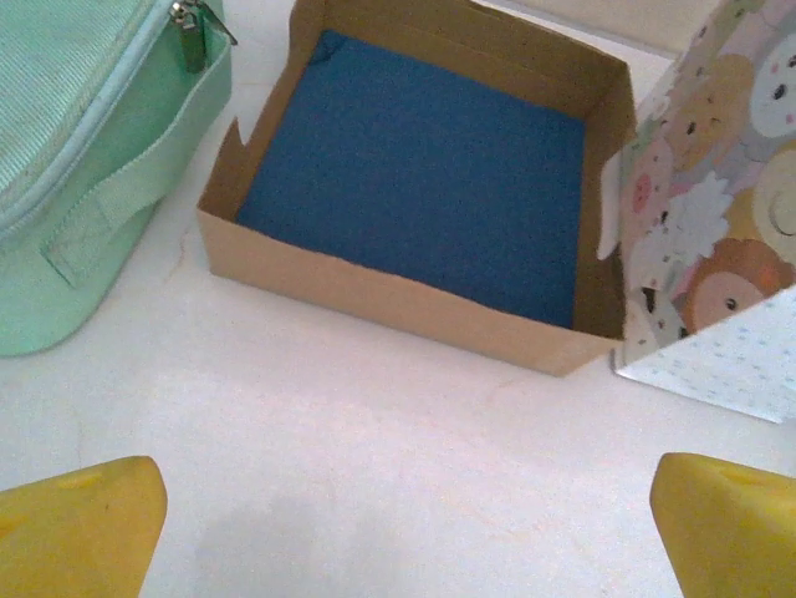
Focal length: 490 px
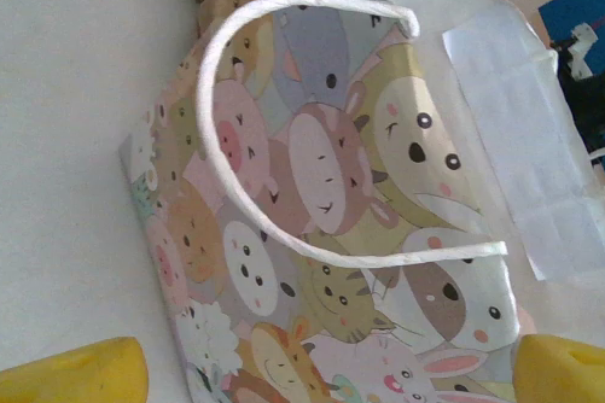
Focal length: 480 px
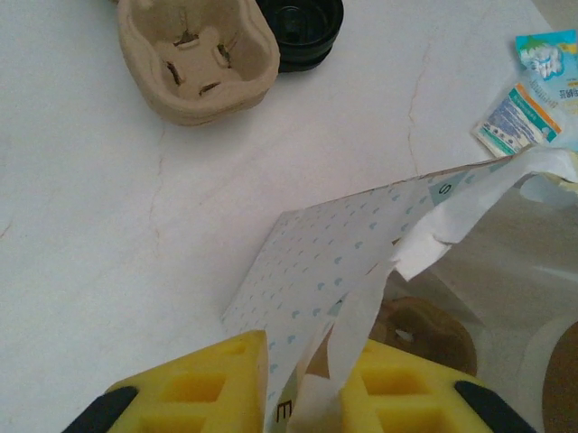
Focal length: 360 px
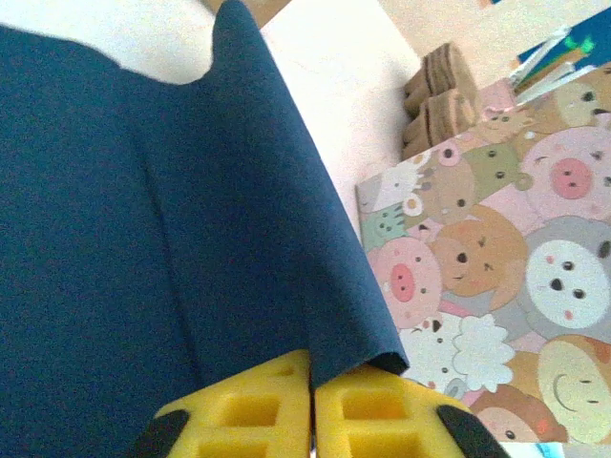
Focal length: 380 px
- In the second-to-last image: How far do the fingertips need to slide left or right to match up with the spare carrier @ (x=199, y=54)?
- left 8.0 cm
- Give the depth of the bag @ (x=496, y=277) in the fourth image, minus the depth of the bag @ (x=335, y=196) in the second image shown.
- 4.7 cm
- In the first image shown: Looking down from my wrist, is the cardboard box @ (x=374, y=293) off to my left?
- yep
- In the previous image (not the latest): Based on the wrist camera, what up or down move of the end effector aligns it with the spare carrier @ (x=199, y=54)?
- up 6.6 cm
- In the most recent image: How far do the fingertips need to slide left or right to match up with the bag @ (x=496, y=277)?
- right 11.9 cm
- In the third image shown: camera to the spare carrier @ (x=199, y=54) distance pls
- 29.7 cm
